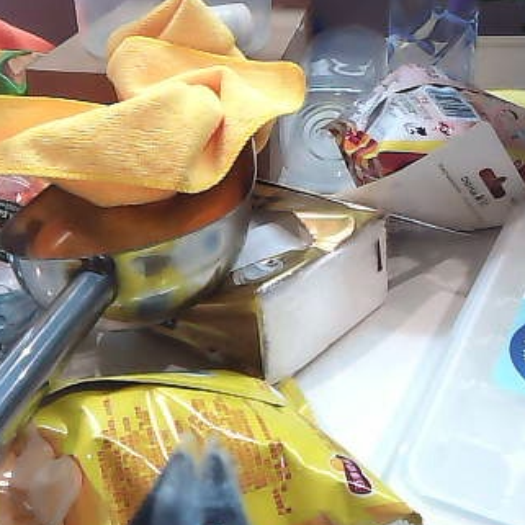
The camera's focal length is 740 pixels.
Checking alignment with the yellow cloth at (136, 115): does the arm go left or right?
With respect to the fingers, the yellow cloth at (136, 115) is located on the left.
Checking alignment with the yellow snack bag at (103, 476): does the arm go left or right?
With respect to the fingers, the yellow snack bag at (103, 476) is located on the left.
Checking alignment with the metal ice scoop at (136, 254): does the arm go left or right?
With respect to the fingers, the metal ice scoop at (136, 254) is located on the left.
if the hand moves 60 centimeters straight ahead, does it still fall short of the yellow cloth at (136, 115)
No
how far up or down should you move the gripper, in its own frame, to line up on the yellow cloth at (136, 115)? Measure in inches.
The up/down offset of the yellow cloth at (136, 115) from the tool axis, in the end effector's frame, is 3.5 inches down.
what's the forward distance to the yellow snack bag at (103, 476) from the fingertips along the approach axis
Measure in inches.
Only counting the approach direction, the yellow snack bag at (103, 476) is forward of the fingertip plane by 3.6 inches.
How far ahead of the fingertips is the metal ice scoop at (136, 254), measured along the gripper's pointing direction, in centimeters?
To be level with the metal ice scoop at (136, 254), the gripper must still advance 18.0 centimeters.
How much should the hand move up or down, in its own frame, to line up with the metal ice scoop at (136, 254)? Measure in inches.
In gripper coordinates, the vertical correction needed to align with the metal ice scoop at (136, 254) is 4.1 inches down.
